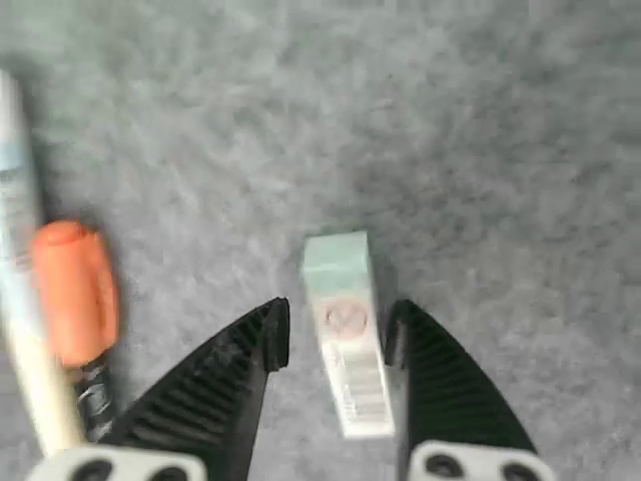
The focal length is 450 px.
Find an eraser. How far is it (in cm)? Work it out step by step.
Position in the image: (337, 270)
Endpoints: (319, 341), (378, 332)
Size in the image = √((378 − 319)² + (341 − 332)²) = 60 px
True size ≈ 1.6 cm
Distance = focal length × true size / size in the image = 450 × 1.6 / 60 = 12.0 cm
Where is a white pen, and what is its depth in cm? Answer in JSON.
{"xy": [47, 391], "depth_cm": 13.4}
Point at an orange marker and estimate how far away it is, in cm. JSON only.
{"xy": [74, 278], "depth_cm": 12.1}
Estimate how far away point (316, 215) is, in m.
0.12
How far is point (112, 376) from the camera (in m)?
0.15
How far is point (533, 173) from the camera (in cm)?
11.5
